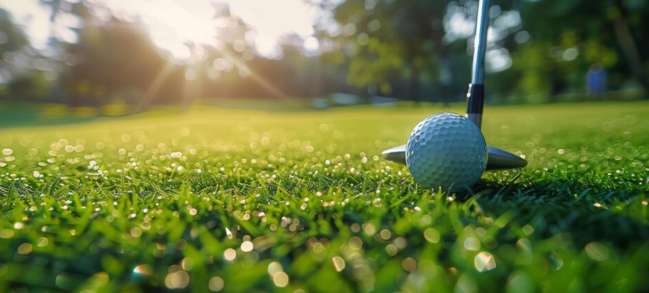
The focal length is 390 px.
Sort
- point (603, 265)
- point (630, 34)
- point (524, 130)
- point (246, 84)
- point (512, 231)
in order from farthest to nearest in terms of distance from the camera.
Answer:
point (246, 84)
point (630, 34)
point (524, 130)
point (512, 231)
point (603, 265)

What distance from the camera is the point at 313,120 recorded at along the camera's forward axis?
1285cm

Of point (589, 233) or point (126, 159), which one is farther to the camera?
point (126, 159)

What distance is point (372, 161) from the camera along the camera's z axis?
289 cm

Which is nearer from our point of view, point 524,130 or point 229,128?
point 524,130

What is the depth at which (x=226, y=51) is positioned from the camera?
132 feet

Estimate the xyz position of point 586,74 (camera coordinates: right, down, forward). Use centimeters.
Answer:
(2342, -648, 3532)

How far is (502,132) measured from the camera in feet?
20.6

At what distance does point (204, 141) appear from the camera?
17.3 feet

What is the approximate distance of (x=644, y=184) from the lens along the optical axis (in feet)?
6.05

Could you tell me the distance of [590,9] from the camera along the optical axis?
68.5ft

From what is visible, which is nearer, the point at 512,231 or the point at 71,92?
the point at 512,231

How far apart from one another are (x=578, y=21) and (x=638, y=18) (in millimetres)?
3304

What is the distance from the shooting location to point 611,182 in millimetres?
1921

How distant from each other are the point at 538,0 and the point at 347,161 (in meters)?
24.3

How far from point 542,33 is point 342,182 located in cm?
2485

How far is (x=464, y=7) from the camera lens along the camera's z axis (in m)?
21.8

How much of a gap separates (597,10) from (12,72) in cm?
4071

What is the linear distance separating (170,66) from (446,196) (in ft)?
115

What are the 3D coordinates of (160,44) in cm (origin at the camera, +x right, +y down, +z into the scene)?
(-1384, -860, 3228)

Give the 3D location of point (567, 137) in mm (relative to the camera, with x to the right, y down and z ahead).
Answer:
(3039, -112, 4911)

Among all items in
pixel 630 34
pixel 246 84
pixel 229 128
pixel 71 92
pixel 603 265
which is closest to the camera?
pixel 603 265

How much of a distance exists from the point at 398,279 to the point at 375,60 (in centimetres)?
2564
